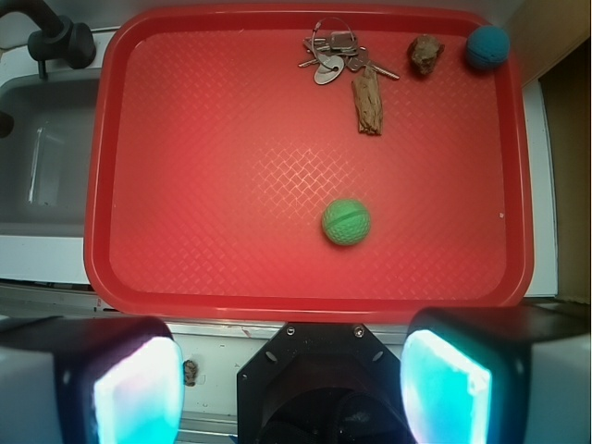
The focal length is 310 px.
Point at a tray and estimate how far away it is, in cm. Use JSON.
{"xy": [204, 185], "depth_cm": 29.5}
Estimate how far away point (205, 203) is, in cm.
29.3
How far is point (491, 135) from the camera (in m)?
0.29
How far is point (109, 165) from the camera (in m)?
0.29
